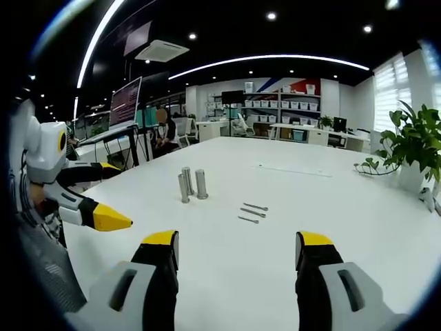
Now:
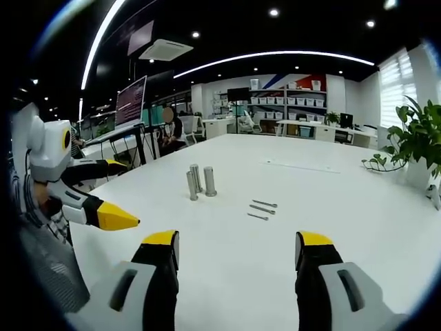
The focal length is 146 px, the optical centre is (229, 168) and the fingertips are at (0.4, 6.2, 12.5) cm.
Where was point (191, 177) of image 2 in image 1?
[182, 180]
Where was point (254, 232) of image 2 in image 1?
[245, 235]
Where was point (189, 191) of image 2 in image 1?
[181, 193]
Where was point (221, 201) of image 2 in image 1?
[213, 204]
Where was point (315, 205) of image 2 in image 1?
[307, 208]
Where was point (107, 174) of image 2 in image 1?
[101, 177]
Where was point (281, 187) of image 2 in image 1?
[273, 190]
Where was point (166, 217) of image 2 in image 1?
[158, 219]
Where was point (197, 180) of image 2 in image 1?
[189, 183]
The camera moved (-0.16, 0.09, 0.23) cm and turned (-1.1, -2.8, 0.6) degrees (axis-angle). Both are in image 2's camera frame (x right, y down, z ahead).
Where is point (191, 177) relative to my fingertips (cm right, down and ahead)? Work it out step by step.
Same point in image 1: (182, 180)
Lens distortion: small
Corrected for the turn = (182, 180) rotated by (1.1, 2.8, -0.6) degrees = (190, 177)
Parallax in x = 190 − 191 = -1 px, too small to triangulate
Estimated depth ≈ 29.3 cm
Right of the camera ≈ -7.9 cm
Down from the camera ≈ 1.8 cm
From the fingertips = (right, down, depth) − fingertips = (-7.9, 1.8, 29.3) − (0.4, 6.2, 12.5) = (-8.3, -4.4, 16.8) cm
Between the fingers? no
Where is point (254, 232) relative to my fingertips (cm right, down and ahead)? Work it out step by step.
Same point in image 1: (245, 235)
Lens distortion: small
Corrected for the turn = (245, 235) rotated by (1.1, 2.8, -0.6) degrees = (253, 232)
Parallax in x = 253 − 254 = -1 px, too small to triangulate
Estimated depth ≈ 20.9 cm
Right of the camera ≈ 3.8 cm
Down from the camera ≈ 9.9 cm
From the fingertips = (right, down, depth) − fingertips = (3.8, 9.9, 20.9) − (0.4, 6.2, 12.5) = (3.4, 3.7, 8.4) cm
Between the fingers? no
